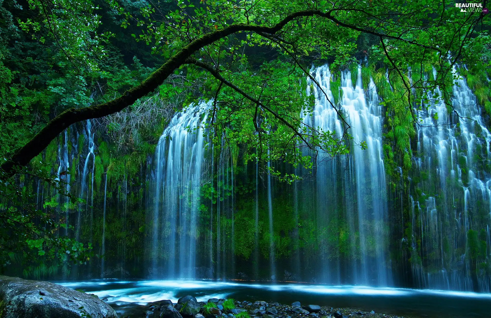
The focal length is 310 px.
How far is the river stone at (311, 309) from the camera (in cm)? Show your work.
Endpoints: (304, 308), (320, 308)
Actual size ≈ 34.1 cm
Apparent size = 320 − 304 = 16 px
Distance from the camera = focal length × actual size ÷ apparent size = 310 × 34.1 ÷ 16 = 660.7 cm
